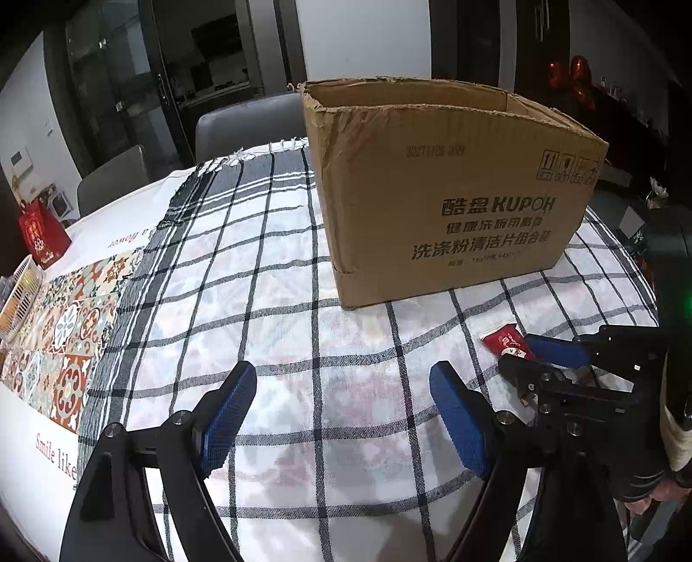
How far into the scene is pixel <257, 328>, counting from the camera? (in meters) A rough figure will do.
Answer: 0.21 meters.
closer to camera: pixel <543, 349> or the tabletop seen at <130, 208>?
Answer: Pixel <543, 349>.
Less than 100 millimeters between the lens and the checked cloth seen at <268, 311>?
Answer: Nope.
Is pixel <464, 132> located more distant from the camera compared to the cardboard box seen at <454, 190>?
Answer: Nope.
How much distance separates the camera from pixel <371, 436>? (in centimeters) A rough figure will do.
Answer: 15 centimeters.
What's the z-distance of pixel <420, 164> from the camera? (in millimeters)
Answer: 120 millimeters.
